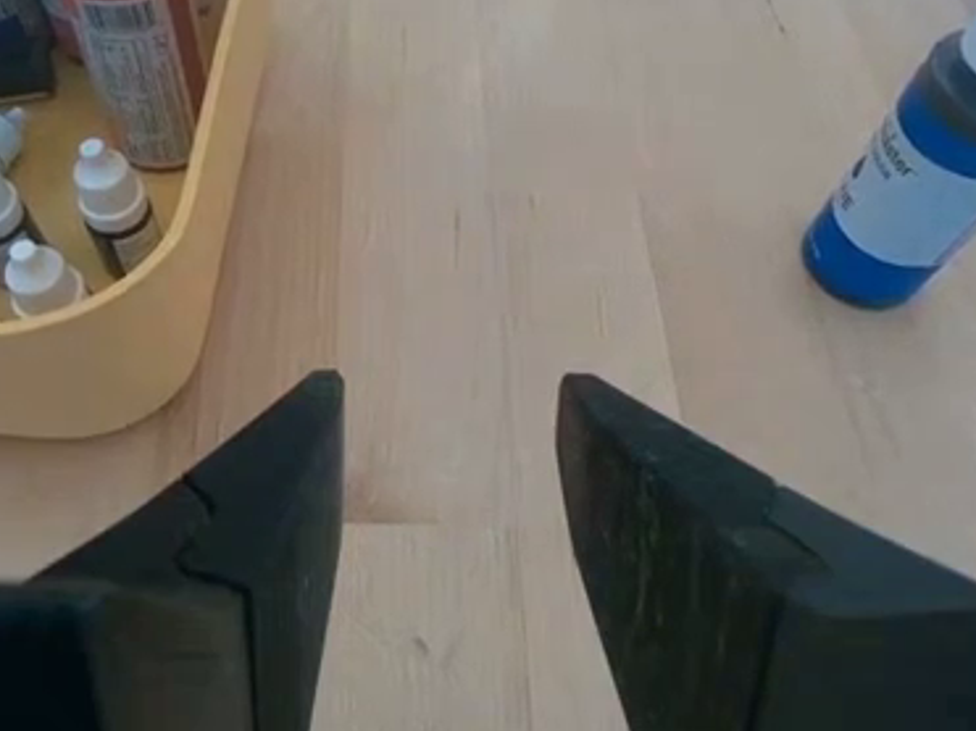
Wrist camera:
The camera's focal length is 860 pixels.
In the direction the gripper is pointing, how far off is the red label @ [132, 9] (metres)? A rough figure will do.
0.13 metres
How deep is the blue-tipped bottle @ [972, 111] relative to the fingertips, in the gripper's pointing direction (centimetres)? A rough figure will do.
9 centimetres
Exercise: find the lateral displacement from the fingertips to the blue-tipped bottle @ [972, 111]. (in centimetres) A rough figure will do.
Right 12 centimetres
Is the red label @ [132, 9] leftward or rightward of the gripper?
Left
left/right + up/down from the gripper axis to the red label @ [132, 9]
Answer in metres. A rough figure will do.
Left 0.07 metres, up 0.04 metres
